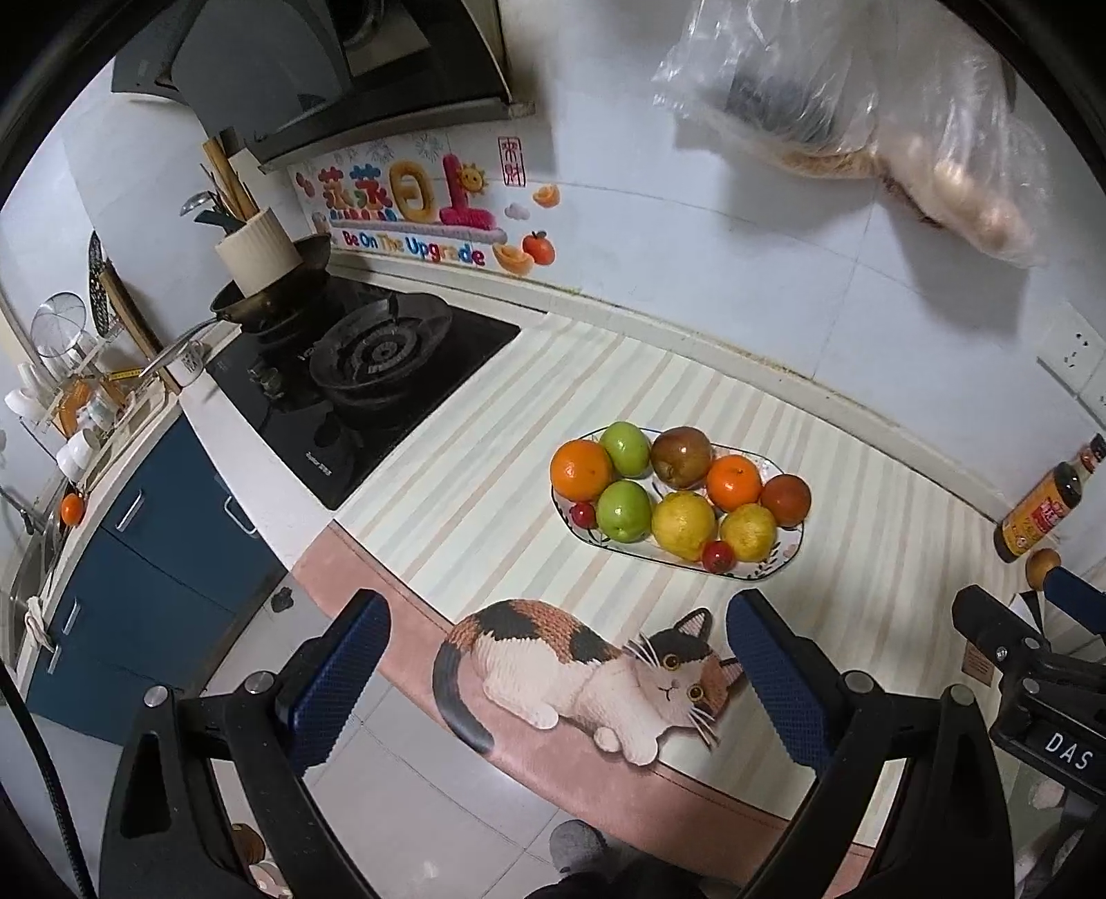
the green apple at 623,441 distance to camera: 0.438 metres.
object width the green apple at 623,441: 0.045 metres.
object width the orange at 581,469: 0.060 metres.
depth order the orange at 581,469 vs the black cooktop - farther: The black cooktop.
